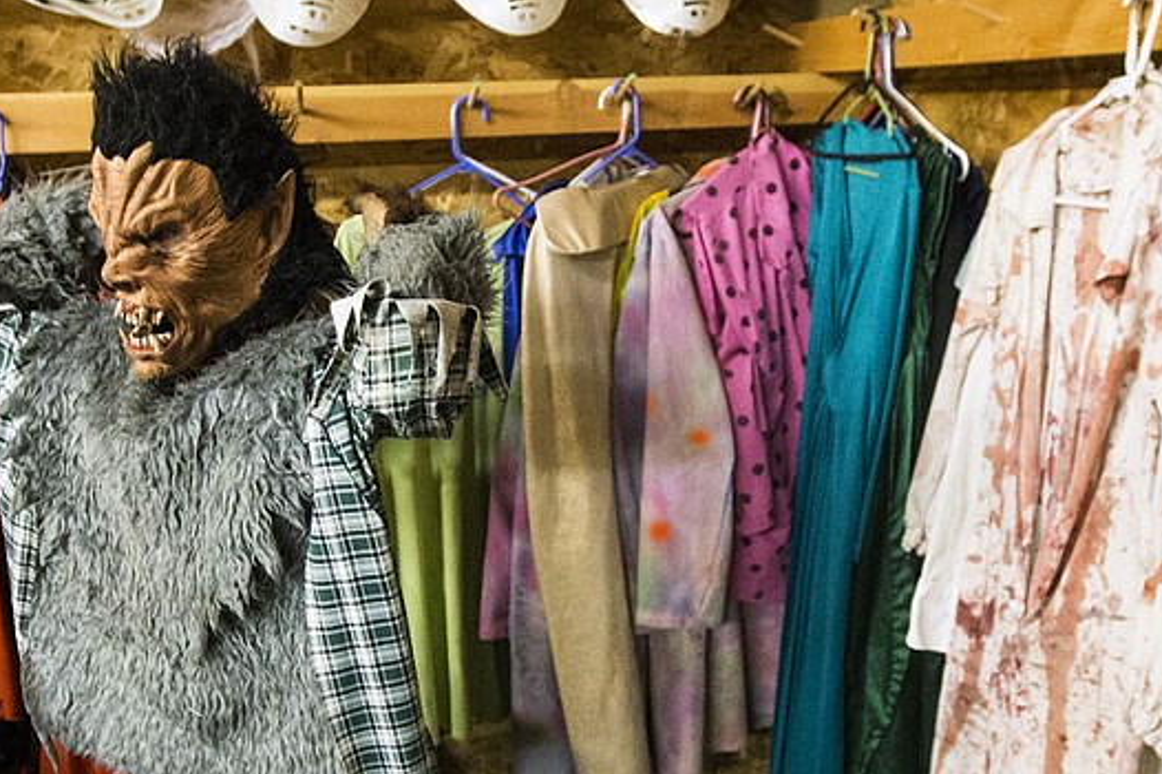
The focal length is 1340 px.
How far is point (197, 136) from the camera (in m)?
1.29
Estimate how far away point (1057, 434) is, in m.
1.50
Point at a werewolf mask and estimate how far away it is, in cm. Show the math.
Position in the image: (199, 211)
Opposite edges: (162, 54), (228, 346)
Apparent span = sqrt((228 - 162)^2 + (346 - 54)^2) = 299 px
Real span ≈ 29.3 cm
Distance from the camera = focal length * real span / apparent span = 1340 * 29.3 / 299 = 131.3 cm
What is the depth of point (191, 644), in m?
1.40
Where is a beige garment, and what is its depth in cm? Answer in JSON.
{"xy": [586, 503], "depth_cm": 179.1}
